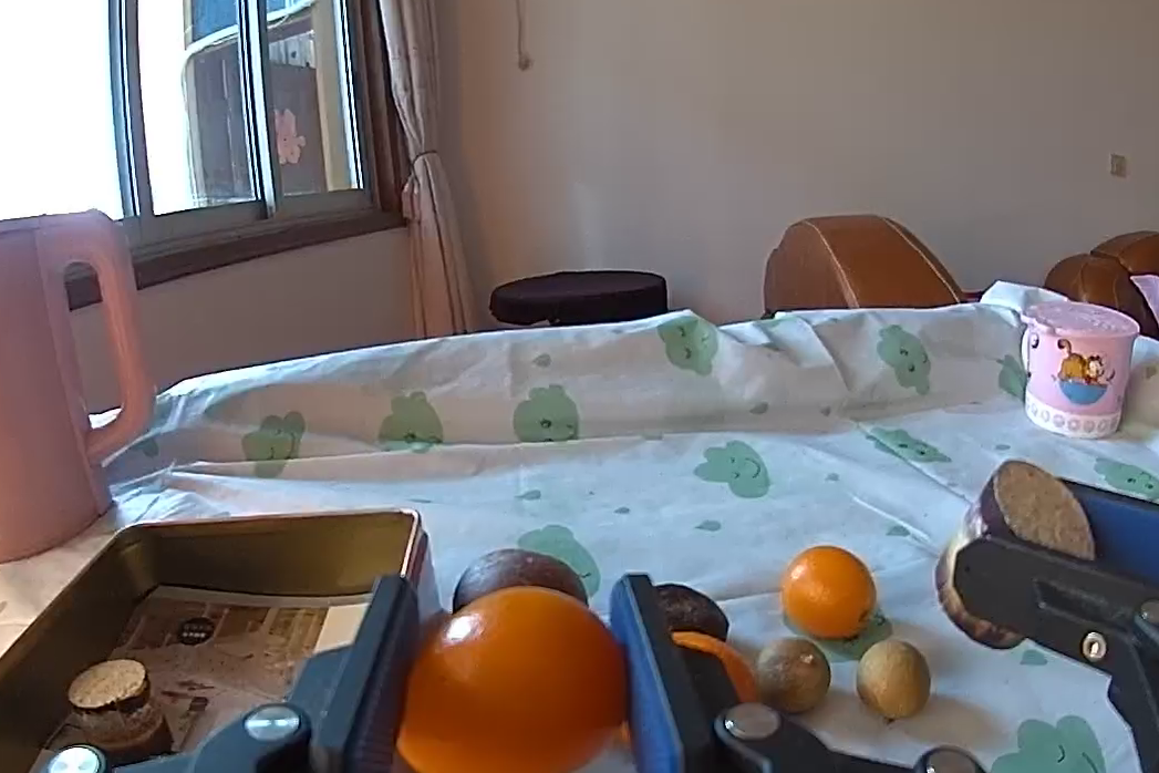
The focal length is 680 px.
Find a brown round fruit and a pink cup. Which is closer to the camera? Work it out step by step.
Brown round fruit: pixel (529, 567), depth ≈ 23.7 cm
Pink cup: pixel (1076, 348), depth ≈ 35.3 cm
Depths: 23.7 < 35.3
Answer: brown round fruit
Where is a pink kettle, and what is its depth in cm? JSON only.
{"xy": [12, 452], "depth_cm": 34.3}
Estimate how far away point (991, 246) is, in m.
2.125
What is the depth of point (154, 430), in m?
0.464
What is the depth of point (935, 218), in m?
2.169
